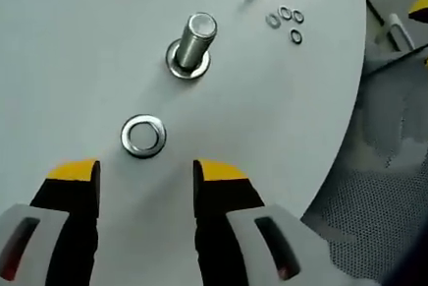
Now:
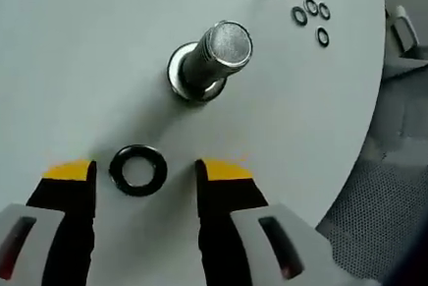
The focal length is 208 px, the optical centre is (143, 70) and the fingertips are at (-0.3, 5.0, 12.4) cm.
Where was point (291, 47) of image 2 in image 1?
[267, 47]
